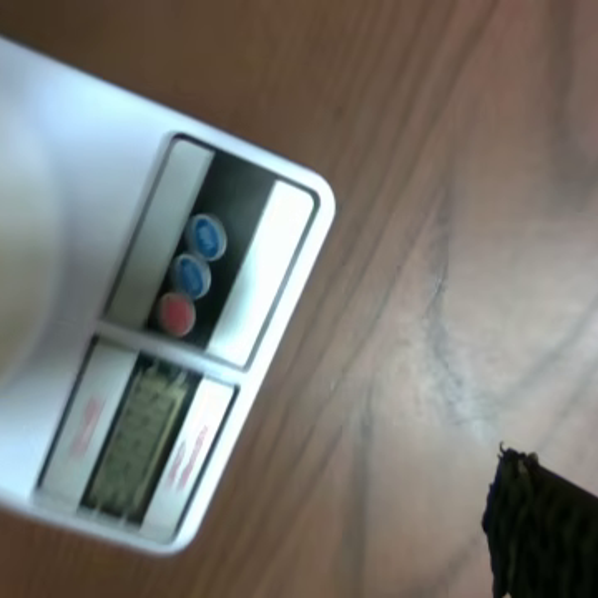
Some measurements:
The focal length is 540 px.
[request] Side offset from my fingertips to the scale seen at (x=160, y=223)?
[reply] 1.0 inches to the left
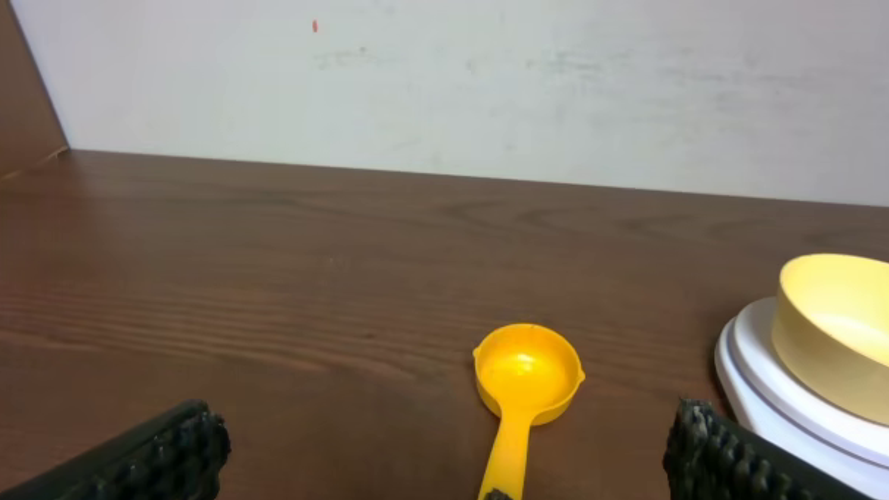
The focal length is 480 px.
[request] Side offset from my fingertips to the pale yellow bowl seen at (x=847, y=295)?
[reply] 10.4 inches to the right
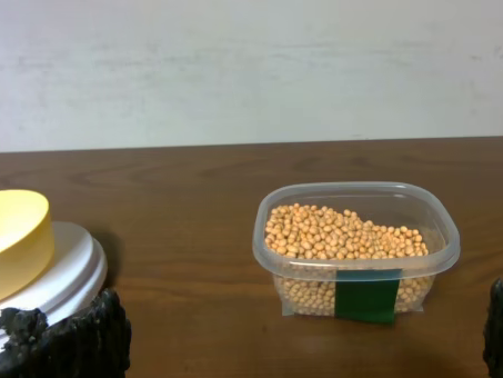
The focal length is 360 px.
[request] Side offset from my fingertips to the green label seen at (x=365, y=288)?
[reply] 1.8 inches to the right
